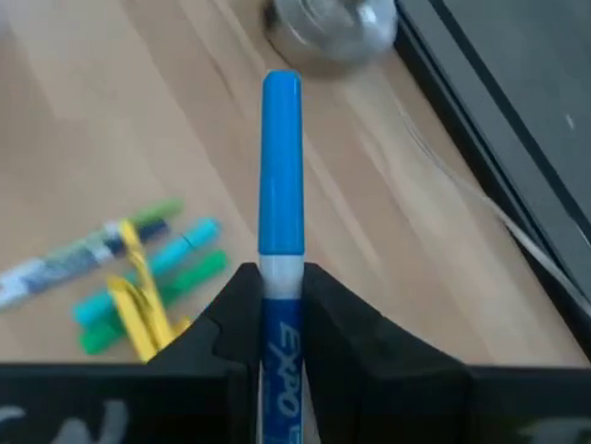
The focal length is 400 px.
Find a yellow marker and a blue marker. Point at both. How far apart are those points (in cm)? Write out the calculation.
Yellow marker: at (137, 300), depth ≈ 27.8 cm
Blue marker: at (282, 230), depth ≈ 9.9 cm
Offset in the image plane ≈ 9.9 cm
Depth offset = 27.8 − 9.9 = 17.9 cm
Total distance = √(offset in the image plane² + depth offset²) = √(9.9² + 17.9²) = 20.5 cm
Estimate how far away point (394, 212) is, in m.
0.373
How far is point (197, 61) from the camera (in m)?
0.354
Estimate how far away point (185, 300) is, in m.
0.307
